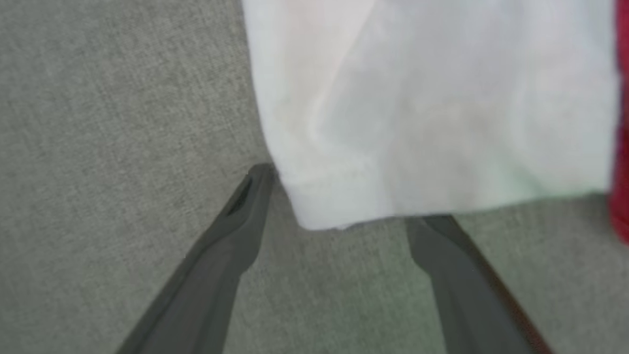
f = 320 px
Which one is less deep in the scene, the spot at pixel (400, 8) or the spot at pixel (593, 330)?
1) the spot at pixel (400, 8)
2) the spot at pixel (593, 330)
1)
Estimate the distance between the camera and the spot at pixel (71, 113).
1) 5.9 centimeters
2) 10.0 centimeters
2)
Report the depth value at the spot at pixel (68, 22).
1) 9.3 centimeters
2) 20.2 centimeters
1)
